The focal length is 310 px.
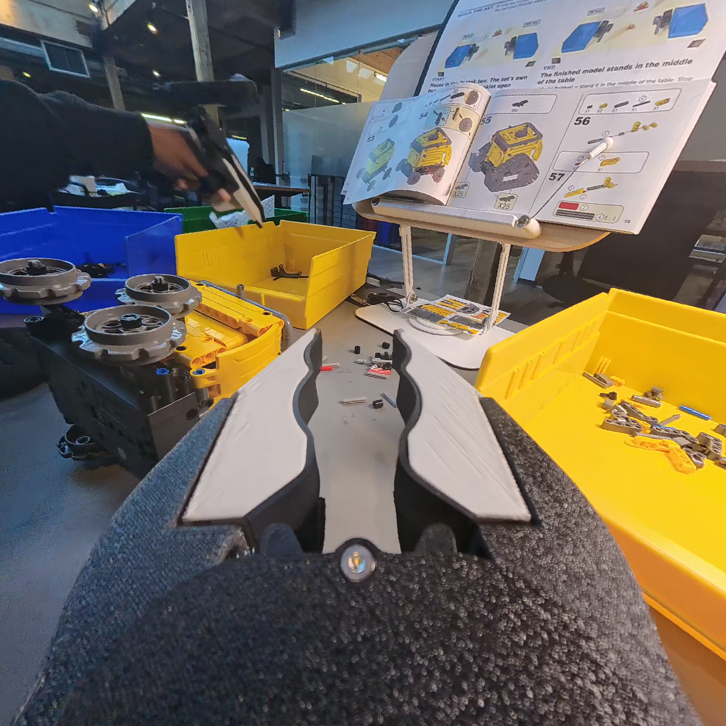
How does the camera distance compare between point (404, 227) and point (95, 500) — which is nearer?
point (95, 500)

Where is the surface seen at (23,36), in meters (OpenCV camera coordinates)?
(-5.275, -5.092, 4.772)

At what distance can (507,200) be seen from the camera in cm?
32.6

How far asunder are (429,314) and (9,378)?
1.568 feet

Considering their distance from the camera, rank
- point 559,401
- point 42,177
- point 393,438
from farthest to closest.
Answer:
point 42,177, point 559,401, point 393,438

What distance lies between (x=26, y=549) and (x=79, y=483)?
0.140ft

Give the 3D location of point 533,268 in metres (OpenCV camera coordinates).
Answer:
(1.890, -1.050, 3.432)

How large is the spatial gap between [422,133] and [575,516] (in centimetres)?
42.7

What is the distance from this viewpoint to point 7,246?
451 millimetres

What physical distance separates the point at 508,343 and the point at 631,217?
7.48 inches

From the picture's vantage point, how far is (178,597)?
4.7 centimetres

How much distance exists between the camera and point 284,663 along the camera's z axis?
41 mm

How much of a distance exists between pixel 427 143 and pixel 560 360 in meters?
0.281

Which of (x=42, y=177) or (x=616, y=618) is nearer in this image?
(x=616, y=618)

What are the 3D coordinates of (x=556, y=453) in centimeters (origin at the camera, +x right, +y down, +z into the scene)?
(16.1, 7.5, 25.9)

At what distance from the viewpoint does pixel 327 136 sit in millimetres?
4959

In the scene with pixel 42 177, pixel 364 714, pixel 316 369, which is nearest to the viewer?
pixel 364 714

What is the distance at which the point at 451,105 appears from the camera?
0.347 m

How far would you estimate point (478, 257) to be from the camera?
2494 millimetres

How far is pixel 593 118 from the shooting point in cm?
29.1

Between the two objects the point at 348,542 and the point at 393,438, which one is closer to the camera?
the point at 348,542

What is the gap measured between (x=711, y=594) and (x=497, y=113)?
1.388ft

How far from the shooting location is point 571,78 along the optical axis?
0.307m
